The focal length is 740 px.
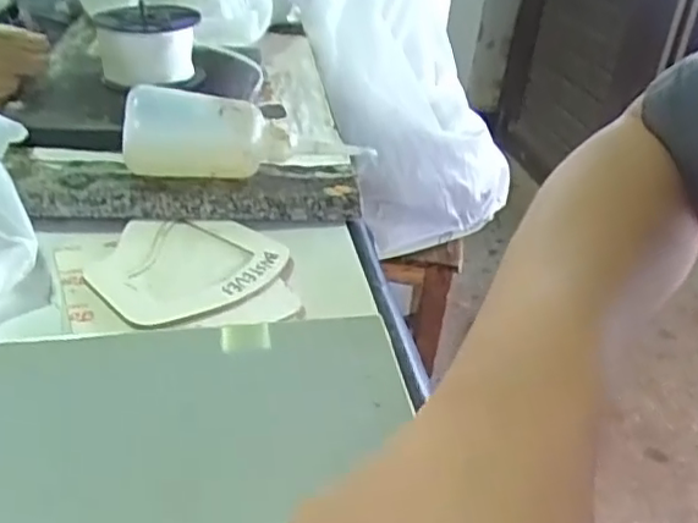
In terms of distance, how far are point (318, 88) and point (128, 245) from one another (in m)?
0.35

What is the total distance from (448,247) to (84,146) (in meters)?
0.58

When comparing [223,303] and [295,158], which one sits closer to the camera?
[223,303]

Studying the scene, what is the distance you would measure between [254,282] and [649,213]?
10.25 inches

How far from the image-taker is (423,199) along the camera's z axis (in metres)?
1.01

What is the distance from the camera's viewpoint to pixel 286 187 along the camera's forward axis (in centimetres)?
57.1

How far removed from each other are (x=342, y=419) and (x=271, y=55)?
66.7 centimetres

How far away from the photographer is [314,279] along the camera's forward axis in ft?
1.90

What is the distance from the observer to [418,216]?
3.350 ft

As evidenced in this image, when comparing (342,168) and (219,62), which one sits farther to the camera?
(219,62)

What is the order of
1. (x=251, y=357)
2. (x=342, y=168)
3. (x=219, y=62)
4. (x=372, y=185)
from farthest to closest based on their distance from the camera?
(x=372, y=185) → (x=219, y=62) → (x=342, y=168) → (x=251, y=357)

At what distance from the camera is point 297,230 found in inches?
22.44

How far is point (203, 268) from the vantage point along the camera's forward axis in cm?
49.2

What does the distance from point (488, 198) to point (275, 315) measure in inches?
26.15

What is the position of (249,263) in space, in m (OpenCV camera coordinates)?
(-0.066, 0.001, 0.498)

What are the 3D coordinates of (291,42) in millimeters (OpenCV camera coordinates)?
(-74, -282, 958)

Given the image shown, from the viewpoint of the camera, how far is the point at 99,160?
583 millimetres

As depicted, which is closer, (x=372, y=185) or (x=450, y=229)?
(x=372, y=185)

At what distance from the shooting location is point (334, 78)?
1.26 metres

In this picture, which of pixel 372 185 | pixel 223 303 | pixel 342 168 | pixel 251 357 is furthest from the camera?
pixel 372 185

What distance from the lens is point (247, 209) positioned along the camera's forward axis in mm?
553

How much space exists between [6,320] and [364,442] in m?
0.23

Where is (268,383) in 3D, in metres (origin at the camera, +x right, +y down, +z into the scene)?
(-0.043, 0.065, 0.401)
